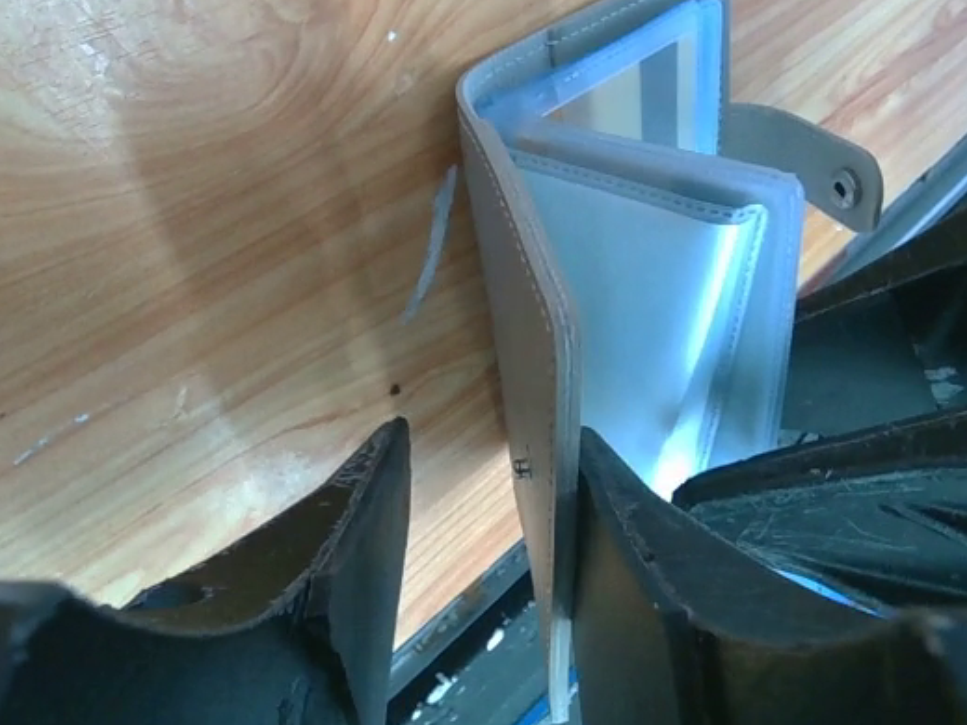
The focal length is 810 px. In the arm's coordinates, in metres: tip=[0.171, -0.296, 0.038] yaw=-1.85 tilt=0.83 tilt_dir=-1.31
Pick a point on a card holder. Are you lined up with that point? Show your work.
Card holder: at (635, 224)
Spot straight below the gripper: (379, 372)
Error right in the image ≈ 0.021 m
Error up in the image ≈ 0.042 m
Image right, in the arm's axes = (cos(yaw), sin(yaw)) = (cos(-1.85), sin(-1.85)) = (-0.276, -0.961)
Image up, in the arm's axes = (-sin(yaw), cos(yaw)) = (0.961, -0.276)
Move = error right · image right + error up · image up = 0.021 · (-0.276, -0.961) + 0.042 · (0.961, -0.276) = (0.035, -0.032) m
Target = tip + move = (0.171, -0.296) + (0.035, -0.032) = (0.206, -0.328) m
Length of the move = √(0.035² + (-0.032)²) = 0.047 m
Lined up (within 0.02 m)? 0.047 ≥ 0.02, so no
